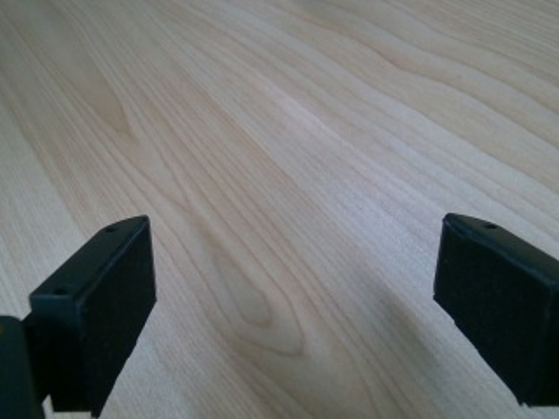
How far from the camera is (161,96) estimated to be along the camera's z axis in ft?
0.57

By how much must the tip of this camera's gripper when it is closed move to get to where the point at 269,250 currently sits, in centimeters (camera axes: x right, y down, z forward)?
(-0.7, 0.8, 2.2)

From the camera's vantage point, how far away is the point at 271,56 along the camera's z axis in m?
0.18

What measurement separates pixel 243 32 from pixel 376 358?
0.16 m

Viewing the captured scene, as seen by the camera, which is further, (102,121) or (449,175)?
(102,121)

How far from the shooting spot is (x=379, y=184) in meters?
0.14

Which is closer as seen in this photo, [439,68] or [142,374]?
[142,374]

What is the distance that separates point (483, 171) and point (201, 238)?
10.5cm

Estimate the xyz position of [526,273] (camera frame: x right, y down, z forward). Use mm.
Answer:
(43, 11, 68)

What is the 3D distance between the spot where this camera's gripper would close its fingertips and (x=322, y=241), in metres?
0.03

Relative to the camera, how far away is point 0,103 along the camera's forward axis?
0.18 m

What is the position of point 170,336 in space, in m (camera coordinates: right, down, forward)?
(-0.037, 0.042, 0.125)

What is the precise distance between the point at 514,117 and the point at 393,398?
0.11 m

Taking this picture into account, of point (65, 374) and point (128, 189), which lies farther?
point (128, 189)

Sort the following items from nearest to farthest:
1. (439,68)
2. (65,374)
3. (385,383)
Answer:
1. (65,374)
2. (385,383)
3. (439,68)

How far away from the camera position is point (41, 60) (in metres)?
0.20

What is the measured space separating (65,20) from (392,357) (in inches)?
9.35

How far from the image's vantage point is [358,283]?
0.13 m

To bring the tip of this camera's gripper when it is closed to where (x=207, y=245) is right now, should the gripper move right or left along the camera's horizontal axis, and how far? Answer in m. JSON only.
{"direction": "left", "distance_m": 0.031}

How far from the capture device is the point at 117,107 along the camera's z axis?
0.17 m

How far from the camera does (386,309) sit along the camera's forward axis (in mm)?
122

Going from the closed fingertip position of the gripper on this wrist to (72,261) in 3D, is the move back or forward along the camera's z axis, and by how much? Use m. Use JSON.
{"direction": "back", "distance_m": 0.042}

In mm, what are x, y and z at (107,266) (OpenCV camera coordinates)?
(-32, 11, 70)

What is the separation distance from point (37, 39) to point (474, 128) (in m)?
0.23

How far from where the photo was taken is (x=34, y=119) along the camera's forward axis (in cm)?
17.7

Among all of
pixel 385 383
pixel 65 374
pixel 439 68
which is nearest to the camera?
pixel 65 374

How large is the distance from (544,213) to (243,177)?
4.15 inches
